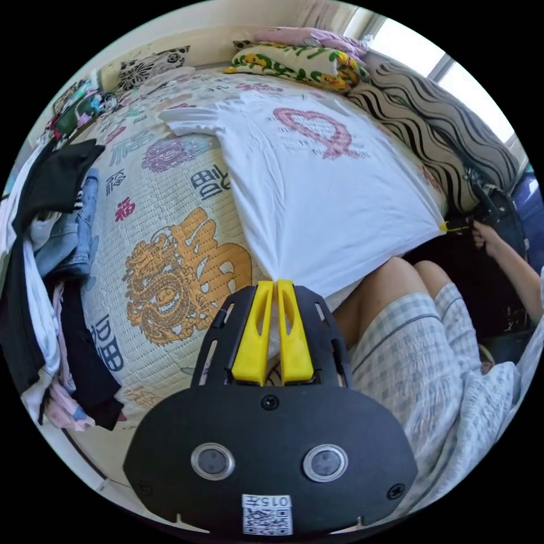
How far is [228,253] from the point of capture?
0.764 ft

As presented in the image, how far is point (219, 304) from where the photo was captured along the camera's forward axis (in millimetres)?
210

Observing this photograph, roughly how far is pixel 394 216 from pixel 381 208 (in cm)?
4.5

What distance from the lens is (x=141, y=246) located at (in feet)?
0.683

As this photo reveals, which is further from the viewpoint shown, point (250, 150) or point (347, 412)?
point (250, 150)

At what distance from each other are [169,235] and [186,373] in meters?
0.217

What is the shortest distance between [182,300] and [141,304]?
73mm

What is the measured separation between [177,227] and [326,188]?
287 millimetres

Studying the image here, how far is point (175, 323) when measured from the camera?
7.56 inches

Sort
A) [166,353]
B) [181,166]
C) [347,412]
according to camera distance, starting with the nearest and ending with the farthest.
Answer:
[347,412]
[166,353]
[181,166]

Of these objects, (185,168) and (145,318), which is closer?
(145,318)

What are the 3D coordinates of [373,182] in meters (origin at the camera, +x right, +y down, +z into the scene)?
(0.253, -0.245, 0.318)

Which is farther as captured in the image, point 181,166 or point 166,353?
point 181,166

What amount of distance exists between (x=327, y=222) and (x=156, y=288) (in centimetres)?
29.9

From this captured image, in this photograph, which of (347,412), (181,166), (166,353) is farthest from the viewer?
(181,166)

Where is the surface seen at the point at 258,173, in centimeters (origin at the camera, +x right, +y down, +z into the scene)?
(-3.2, -19.2, 25.7)

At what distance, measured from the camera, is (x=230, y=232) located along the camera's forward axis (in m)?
0.242

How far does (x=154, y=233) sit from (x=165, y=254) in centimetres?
5.0

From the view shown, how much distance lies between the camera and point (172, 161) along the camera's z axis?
24.8 cm

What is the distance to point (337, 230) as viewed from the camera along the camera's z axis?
0.855 feet

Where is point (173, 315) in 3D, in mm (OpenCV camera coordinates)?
(-144, 54, 194)

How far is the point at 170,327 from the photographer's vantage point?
188 mm

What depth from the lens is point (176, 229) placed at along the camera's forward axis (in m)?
0.228
